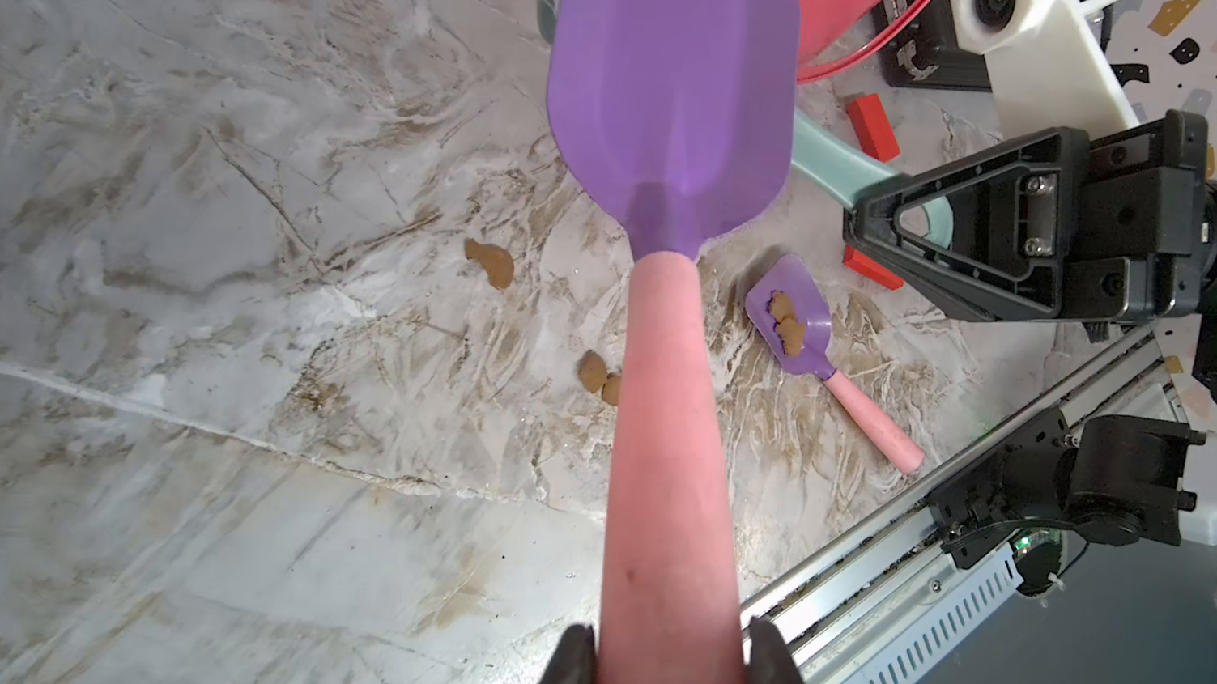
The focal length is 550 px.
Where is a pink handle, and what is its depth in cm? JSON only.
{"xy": [885, 433], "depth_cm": 45.8}
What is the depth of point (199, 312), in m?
0.319
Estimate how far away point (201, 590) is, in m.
0.299
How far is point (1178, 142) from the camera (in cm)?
18.0
